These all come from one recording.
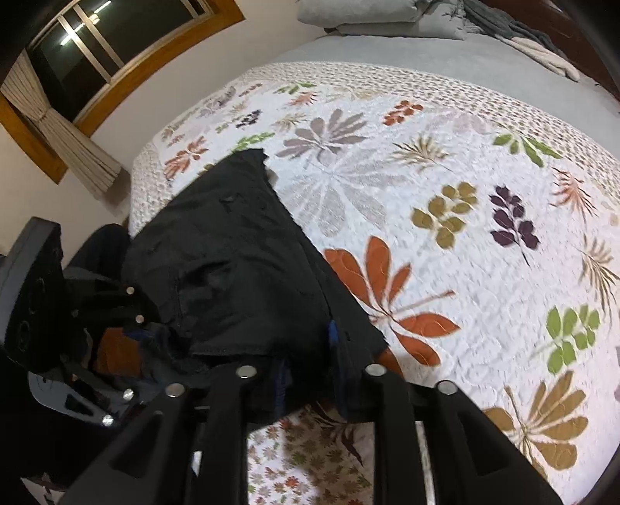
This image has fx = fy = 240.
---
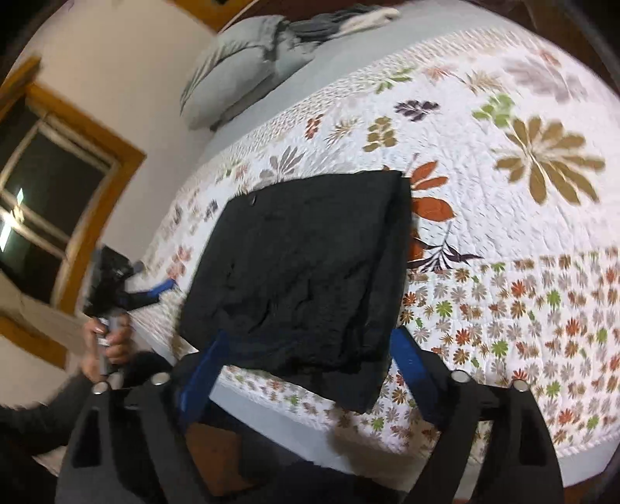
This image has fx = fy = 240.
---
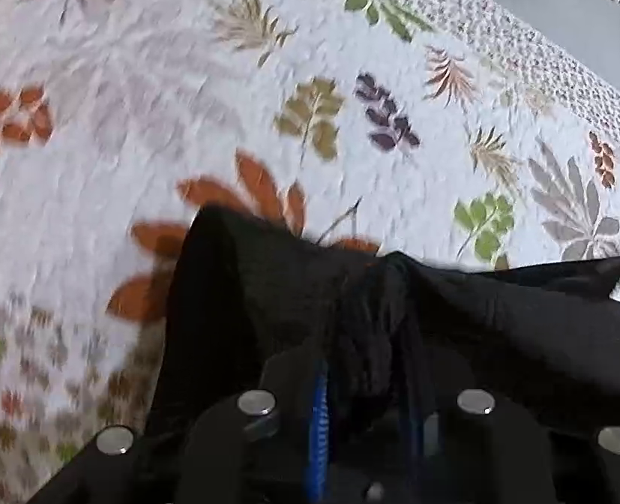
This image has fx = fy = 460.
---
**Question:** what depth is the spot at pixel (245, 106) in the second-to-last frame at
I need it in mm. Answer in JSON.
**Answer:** {"estimate_mm": 1066}

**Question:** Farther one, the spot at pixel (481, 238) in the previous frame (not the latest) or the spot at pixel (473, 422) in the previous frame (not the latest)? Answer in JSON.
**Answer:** {"estimate": "spot at pixel (481, 238) in the previous frame (not the latest)"}

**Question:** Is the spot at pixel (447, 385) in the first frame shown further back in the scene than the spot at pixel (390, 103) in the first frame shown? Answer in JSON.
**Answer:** {"estimate": false}

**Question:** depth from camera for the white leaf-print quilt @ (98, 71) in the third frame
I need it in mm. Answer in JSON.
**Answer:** {"estimate_mm": 282}

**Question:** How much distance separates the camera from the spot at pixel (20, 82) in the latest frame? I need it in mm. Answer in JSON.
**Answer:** {"estimate_mm": 247}

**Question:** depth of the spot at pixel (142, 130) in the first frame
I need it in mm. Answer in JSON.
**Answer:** {"estimate_mm": 1056}

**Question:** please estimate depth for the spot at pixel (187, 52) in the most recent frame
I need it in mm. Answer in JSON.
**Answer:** {"estimate_mm": 327}

